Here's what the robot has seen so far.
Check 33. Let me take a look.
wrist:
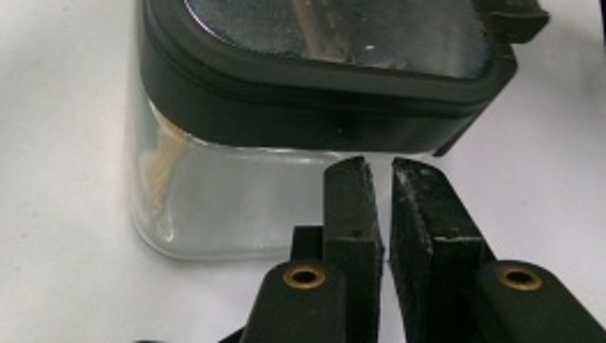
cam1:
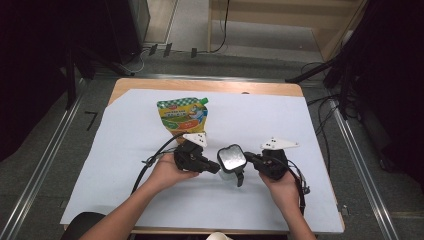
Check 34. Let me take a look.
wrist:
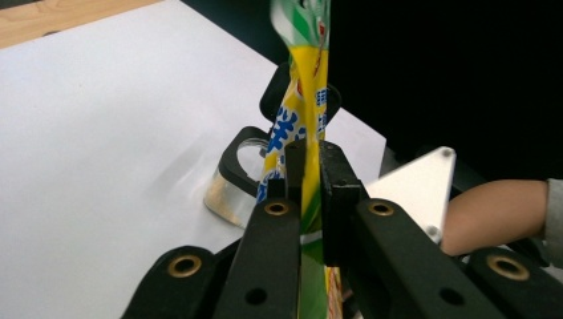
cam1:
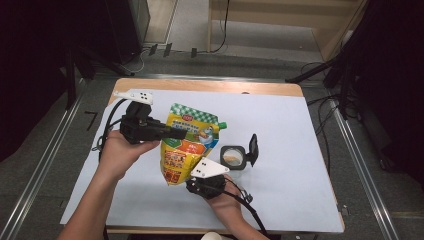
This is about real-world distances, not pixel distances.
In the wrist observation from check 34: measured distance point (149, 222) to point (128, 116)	144 millimeters
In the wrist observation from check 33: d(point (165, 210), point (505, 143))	157 millimeters
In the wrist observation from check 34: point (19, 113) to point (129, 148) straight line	109 millimeters
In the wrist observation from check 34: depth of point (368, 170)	491 millimeters
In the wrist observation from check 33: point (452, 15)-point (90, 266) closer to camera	Point (452, 15)
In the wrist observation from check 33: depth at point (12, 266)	139 millimeters
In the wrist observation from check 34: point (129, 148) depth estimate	328 millimeters
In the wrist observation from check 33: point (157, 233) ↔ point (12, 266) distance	39 millimeters
